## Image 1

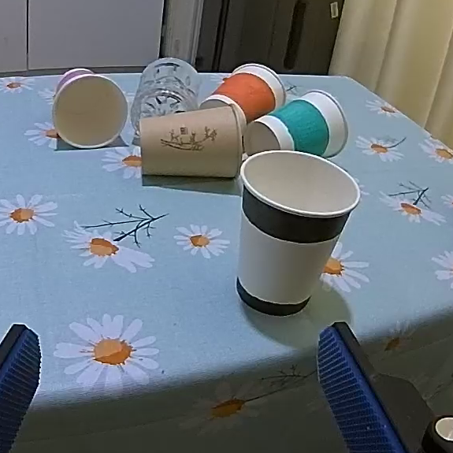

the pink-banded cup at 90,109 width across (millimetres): 79
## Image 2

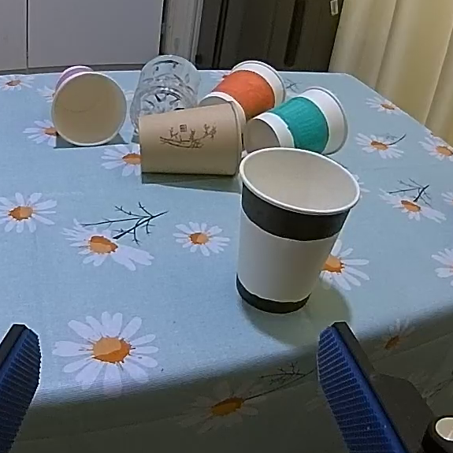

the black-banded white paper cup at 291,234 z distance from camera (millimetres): 275
